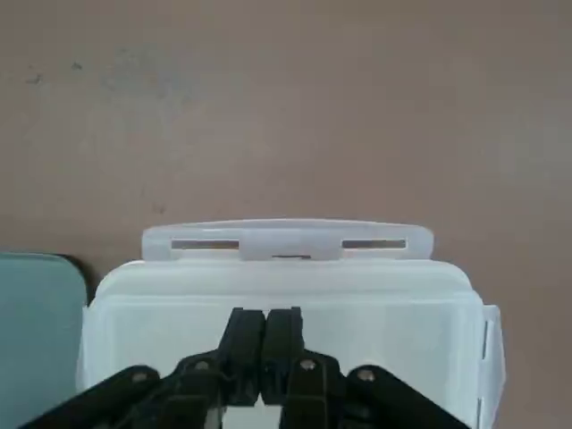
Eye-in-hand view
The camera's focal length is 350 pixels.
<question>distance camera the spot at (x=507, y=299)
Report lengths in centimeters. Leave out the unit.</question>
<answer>33.5</answer>
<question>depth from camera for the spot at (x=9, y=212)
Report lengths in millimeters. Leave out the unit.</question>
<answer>289</answer>
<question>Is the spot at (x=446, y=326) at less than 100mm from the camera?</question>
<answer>nope</answer>
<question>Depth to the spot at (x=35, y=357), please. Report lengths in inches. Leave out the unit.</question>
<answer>11.5</answer>
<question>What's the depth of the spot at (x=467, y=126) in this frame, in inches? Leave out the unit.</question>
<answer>12.6</answer>
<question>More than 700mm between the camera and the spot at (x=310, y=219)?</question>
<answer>nope</answer>
